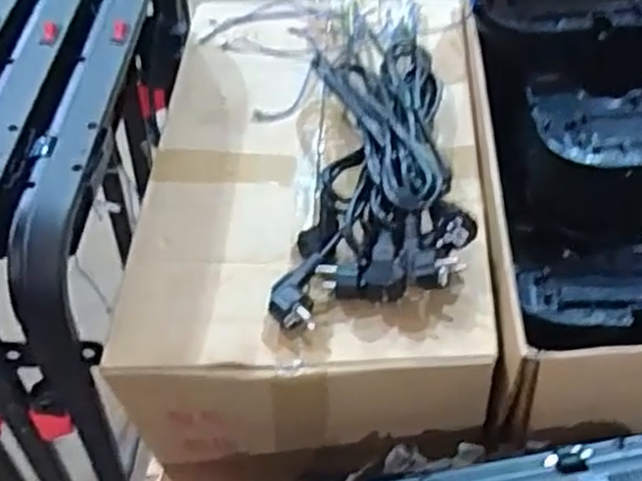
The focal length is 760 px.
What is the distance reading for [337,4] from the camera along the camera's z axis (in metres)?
1.00

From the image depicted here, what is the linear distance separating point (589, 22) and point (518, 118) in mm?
131

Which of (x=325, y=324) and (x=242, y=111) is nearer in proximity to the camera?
(x=325, y=324)

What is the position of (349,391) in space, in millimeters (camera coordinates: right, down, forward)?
(26, 135, 677)

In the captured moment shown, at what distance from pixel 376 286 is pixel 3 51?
16.57 inches

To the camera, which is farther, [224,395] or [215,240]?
[215,240]

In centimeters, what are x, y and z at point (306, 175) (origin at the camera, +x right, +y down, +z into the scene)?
(-1.4, -6.9, 82.4)

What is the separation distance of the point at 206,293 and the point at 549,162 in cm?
41.3

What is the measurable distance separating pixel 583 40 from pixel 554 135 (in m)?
0.14

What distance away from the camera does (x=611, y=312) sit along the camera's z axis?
691mm

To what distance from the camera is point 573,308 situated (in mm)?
715

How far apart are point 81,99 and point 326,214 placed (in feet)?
0.77

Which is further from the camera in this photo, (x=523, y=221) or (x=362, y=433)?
(x=523, y=221)

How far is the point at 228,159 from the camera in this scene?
2.753 ft

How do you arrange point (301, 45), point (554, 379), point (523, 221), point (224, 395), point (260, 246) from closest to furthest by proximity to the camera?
point (554, 379), point (224, 395), point (260, 246), point (523, 221), point (301, 45)

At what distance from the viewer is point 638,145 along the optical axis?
0.75m

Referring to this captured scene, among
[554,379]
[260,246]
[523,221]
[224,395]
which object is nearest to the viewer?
[554,379]

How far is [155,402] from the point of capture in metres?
0.70

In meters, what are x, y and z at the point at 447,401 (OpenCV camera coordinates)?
(0.116, 0.148, 0.686)

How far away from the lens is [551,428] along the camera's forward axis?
67.5 centimetres

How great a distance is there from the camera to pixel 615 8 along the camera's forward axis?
82.7 cm

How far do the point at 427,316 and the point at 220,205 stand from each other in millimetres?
254

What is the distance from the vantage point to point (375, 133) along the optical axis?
0.78m
